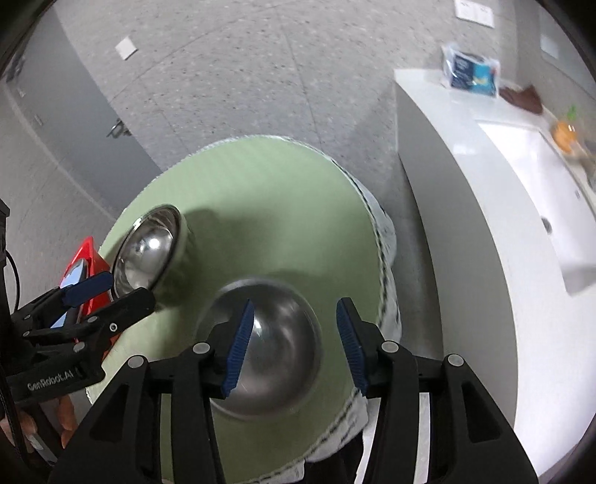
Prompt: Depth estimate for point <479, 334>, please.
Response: 29.0 cm.

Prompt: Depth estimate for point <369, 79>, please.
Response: 62.5 cm.

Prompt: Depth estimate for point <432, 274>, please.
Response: 102.5 cm.

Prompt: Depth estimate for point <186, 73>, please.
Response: 62.0 cm.

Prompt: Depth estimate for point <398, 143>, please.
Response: 81.4 cm.

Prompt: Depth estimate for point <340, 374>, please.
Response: 16.5 cm.

